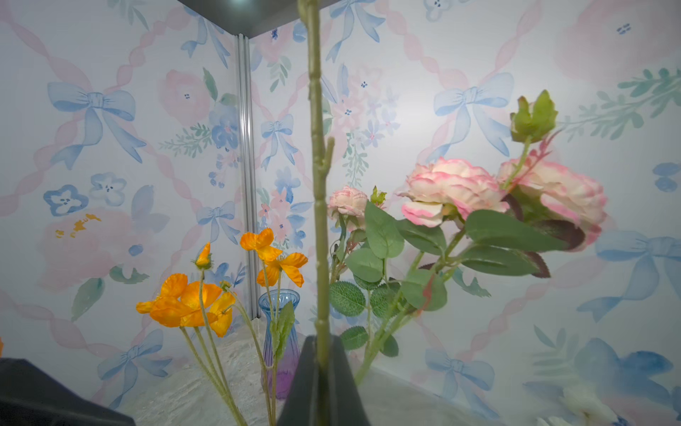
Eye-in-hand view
Operator: So how far away from us is the surface at <240, 172> in this picture, in cm? Round it.
Robot: 86
Operator: So how far away from us is the surface at <93, 131> in this picture, in cm? Round it.
Robot: 52
Operator: So how far away from us is the surface at <174, 371> in this picture, in cm? Round it.
Robot: 72
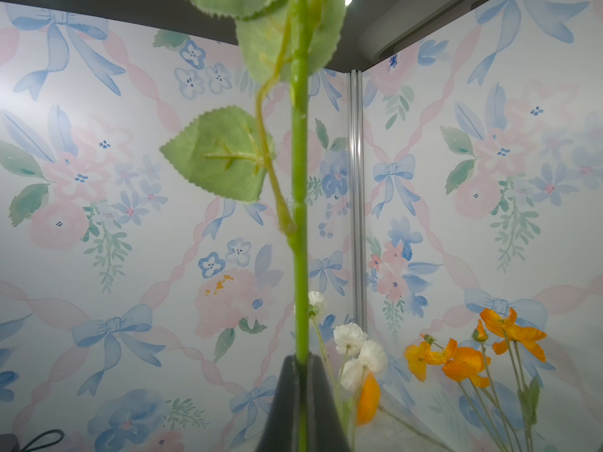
Operator: So how far away from us is the surface at <312, 374> in this picture, in cm? Round it.
Robot: 8
Operator: So how far away from us is the surface at <388, 93> in this picture, in cm? Round it.
Robot: 70
Operator: So how far away from us is the surface at <598, 315> in this picture, in cm? Round it.
Robot: 40
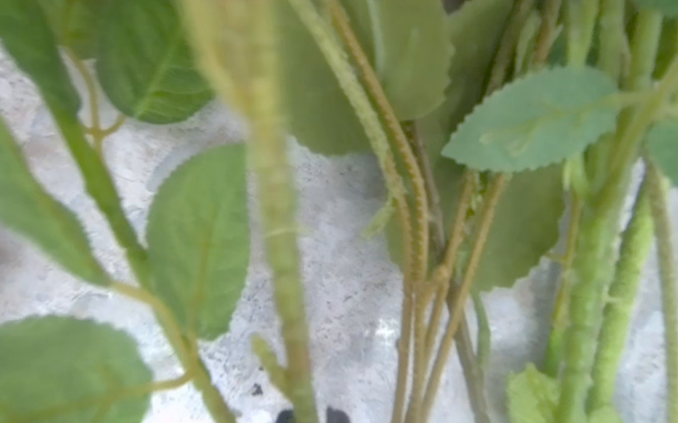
Operator: So how far away from us is the surface at <169, 91> in this picture, in cm? Round it.
Robot: 10
Operator: So how far away from us is the surface at <456, 402> in this picture, in cm? Round it.
Robot: 14
Operator: So how far away from us is the surface at <124, 77> in this picture, in cm? Round it.
Robot: 10
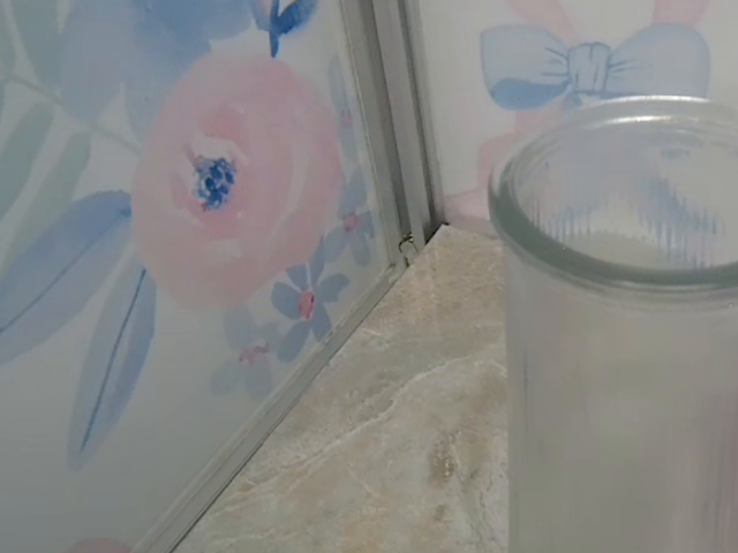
Operator: So how far away from us is the surface at <264, 199> in this picture, in cm? Round it.
Robot: 46
Operator: So how far away from us is the surface at <153, 85> in this picture, in cm? Round it.
Robot: 39
Operator: So how far away from us is the surface at <516, 103> in this picture, in cm? Round it.
Robot: 48
